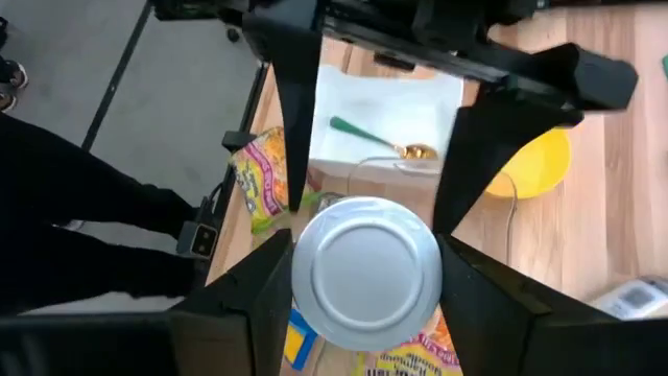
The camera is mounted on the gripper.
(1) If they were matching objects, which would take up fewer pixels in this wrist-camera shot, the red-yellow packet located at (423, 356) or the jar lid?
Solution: the red-yellow packet
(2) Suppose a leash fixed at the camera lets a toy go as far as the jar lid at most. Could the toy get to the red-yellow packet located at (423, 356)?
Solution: no
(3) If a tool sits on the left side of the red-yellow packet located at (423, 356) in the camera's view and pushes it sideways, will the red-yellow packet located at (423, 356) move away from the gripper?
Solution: yes
